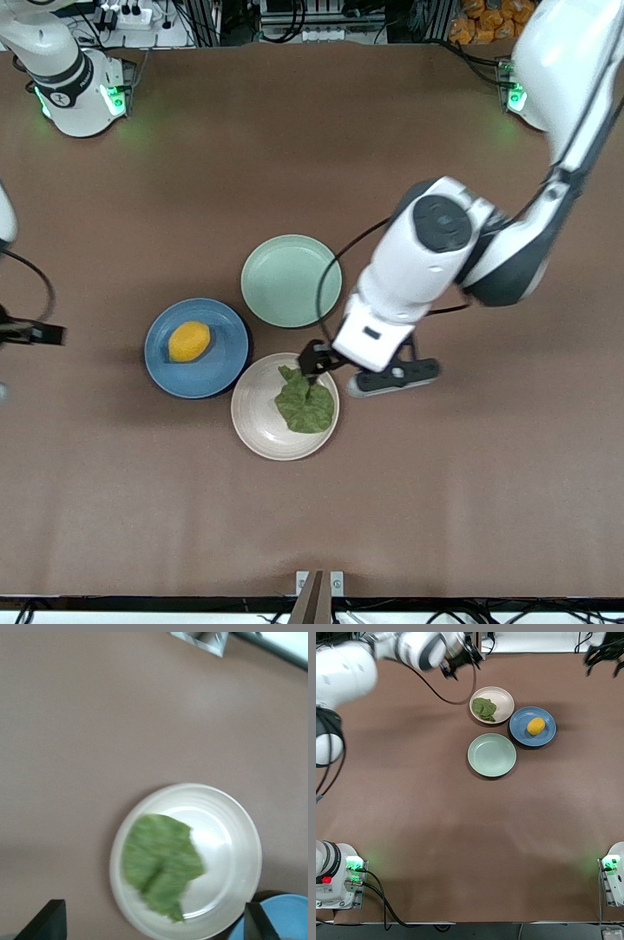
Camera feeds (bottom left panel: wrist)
Question: What do the fingertips have to move, sideways, up/down and forward/back, to reach the blue plate at (305,923) (cm)? Answer in JSON. Use signs: + is right and up and forward.
Answer: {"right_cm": 20.4, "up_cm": -14.3, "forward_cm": 27.0}

Question: Are my finger tips less than 40 centimeters off from the lettuce at (160,866)? Answer in JSON.
Answer: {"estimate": true}

Question: How far does the hand have to reach forward to get level with the cream-white plate at (239,846) (cm)? Answer in JSON.
Answer: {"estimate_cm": 23.9}

Question: Quick one: is the cream-white plate at (239,846) leftward of the tool tip? Answer in JSON.
Answer: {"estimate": false}

